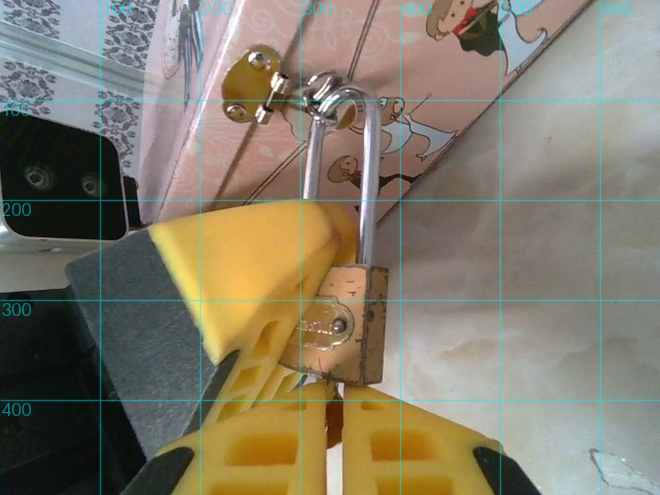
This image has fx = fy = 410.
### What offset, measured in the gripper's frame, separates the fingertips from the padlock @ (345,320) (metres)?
0.003m right, then 0.020m up, then 0.006m forward

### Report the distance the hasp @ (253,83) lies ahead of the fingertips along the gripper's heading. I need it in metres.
0.044m

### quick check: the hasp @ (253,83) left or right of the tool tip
left

